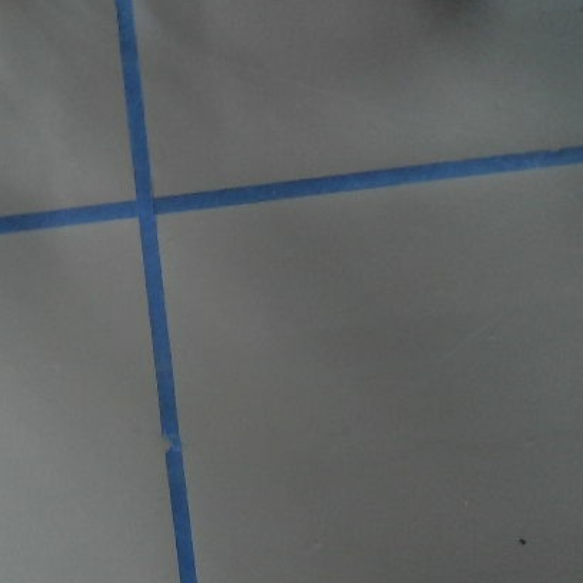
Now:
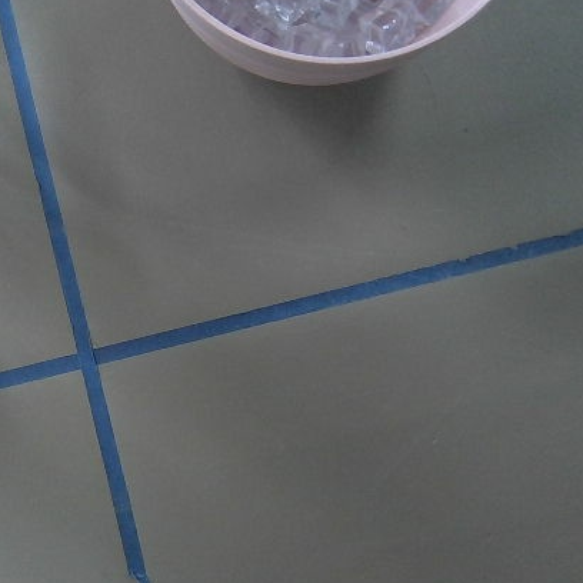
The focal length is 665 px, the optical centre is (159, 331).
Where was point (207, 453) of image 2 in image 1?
[258, 320]
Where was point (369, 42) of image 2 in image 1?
out of view
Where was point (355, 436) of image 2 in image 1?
[412, 321]
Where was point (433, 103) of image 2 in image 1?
out of view
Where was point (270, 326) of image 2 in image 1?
[342, 196]
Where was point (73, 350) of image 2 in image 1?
[132, 196]
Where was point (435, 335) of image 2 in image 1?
[513, 227]
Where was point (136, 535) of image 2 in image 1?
[174, 393]
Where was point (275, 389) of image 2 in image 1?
[337, 263]
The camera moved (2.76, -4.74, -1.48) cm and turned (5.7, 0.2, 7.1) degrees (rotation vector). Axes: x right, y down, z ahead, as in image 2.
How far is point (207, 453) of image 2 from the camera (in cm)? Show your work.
Same point in image 1: (258, 320)
Lens distortion: small
Without the rotation = (258, 320) rotated by (-5.7, -0.2, -7.1) degrees = (258, 374)
Parallax in y = 374 - 453 = -79 px
Pixels from centre = 374 - 331 = 43 px
Depth = (focal length * move down - pixels from centre * move ahead) / parallax = (665 * (-4.74) - 43 * (-1.48)) / (-79) = (-3152.1 - (-63.64)) / (-79) = -3088.46 / (-79) = 39.1 cm
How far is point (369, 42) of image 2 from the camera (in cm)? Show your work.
Same point in image 1: out of view, so can't triangulate
Depth by eye ≈ 36.7 cm
